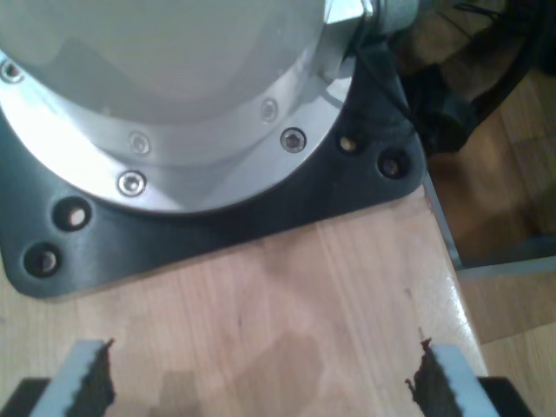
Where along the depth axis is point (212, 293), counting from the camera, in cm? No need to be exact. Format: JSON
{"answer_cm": 18}
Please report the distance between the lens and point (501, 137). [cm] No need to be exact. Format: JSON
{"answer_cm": 102}
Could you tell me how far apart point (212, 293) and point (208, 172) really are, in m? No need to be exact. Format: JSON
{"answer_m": 0.05}
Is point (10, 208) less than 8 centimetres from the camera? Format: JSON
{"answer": false}
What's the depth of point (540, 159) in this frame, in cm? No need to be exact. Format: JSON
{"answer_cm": 102}
